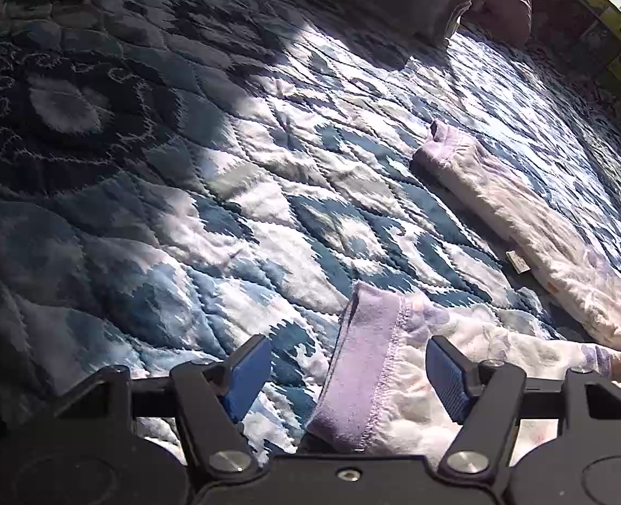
Where in the image do you see a floral garment, and how far from the camera (in mm)?
Answer:
537,237, 310 mm
closest to cam between the surface at 490,83 and the surface at 143,406?
Answer:
Going with the surface at 143,406.
